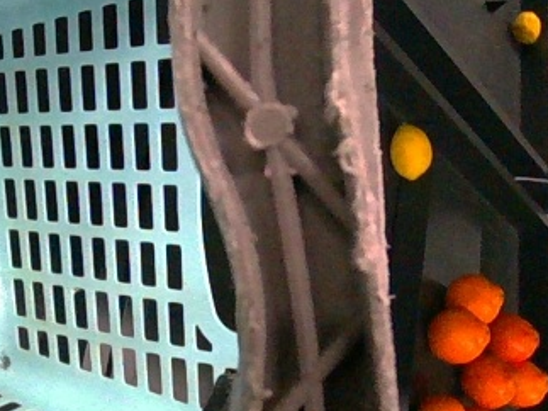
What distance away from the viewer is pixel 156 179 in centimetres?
30.2

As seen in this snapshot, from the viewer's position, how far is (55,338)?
1.154 feet

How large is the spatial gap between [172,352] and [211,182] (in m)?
0.256

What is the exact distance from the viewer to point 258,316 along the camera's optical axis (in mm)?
70

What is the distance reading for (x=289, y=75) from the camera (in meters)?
0.073

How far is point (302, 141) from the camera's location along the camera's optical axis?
2.86 inches

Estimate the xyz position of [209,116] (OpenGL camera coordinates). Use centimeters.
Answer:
(-0.7, 0.9, -7.3)

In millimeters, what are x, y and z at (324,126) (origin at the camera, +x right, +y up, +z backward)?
(5, 8, -73)

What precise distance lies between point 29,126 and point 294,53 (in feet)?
0.956

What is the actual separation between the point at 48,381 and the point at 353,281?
320mm

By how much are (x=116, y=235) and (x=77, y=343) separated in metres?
0.070

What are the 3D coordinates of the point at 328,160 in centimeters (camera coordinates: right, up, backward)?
(0.6, 0.5, -7.2)

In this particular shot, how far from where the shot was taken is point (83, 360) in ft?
1.137

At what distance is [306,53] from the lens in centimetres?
7.3

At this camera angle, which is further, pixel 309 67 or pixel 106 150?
pixel 106 150

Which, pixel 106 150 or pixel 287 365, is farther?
pixel 106 150

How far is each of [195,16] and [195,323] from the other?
242 mm

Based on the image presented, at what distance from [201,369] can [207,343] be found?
0.015m

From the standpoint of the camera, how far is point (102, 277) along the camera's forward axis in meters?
0.330

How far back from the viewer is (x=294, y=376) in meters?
0.072
